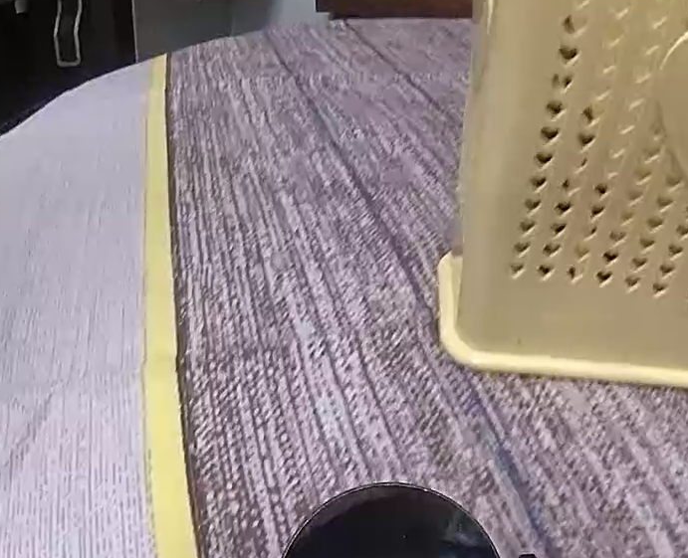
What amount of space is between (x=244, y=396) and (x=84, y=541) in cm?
6.4

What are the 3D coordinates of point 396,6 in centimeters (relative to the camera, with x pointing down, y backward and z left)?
(-36.8, -75.8, -6.2)

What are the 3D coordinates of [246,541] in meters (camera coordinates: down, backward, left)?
(0.063, -0.139, 0.025)

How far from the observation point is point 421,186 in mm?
281

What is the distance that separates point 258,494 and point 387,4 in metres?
0.748

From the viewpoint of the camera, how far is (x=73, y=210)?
26.9cm

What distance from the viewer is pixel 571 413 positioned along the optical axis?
0.173m

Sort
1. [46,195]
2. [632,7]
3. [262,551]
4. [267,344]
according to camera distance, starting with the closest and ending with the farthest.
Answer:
[632,7], [262,551], [267,344], [46,195]

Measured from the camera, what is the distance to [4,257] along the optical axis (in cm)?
24.1

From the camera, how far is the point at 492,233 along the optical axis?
16.1 centimetres

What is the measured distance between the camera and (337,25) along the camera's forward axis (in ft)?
1.768

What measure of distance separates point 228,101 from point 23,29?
574 mm

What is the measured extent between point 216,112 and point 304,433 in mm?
246

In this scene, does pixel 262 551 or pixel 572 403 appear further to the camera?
pixel 572 403

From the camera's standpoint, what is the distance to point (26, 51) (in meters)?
0.743

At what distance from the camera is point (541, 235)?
158 millimetres

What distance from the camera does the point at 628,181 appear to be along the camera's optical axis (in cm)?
14.4

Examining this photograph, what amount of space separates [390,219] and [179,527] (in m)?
0.158

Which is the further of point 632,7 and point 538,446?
point 538,446

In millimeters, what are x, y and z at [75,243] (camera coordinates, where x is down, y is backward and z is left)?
(-20, -246, 115)

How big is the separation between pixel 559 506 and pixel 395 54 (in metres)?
0.396

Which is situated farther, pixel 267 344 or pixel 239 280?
pixel 239 280

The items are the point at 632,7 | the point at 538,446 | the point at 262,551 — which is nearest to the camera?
the point at 632,7
